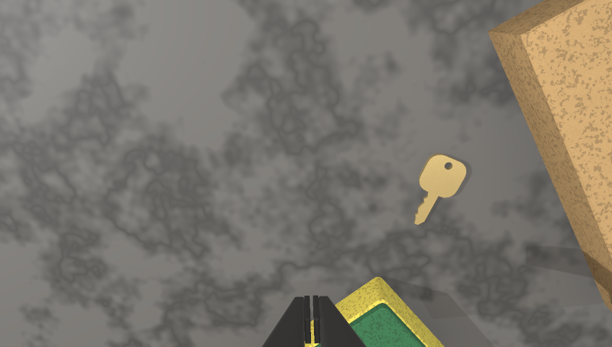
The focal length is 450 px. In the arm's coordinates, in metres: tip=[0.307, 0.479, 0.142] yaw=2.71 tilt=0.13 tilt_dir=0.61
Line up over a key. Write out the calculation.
Key: at (438, 181)
Going straight down, the gripper lands at: (318, 206)
Error right in the image ≈ 0.061 m
Error up in the image ≈ 0.015 m
Image right, in the arm's axes = (cos(yaw), sin(yaw)) = (cos(2.71), sin(2.71)) = (-0.908, 0.418)
Image up, in the arm's axes = (-sin(yaw), cos(yaw)) = (-0.418, -0.908)
Move = error right · image right + error up · image up = 0.061 · (-0.908, 0.418) + 0.015 · (-0.418, -0.908) = (-0.062, 0.012) m
New position = tip + move = (0.307, 0.479) + (-0.062, 0.012) = (0.245, 0.491) m
Length of the move = √((-0.062)² + 0.012²) = 0.063 m
Lined up before the move (within 0.02 m)? 0.063 ≥ 0.02, so no
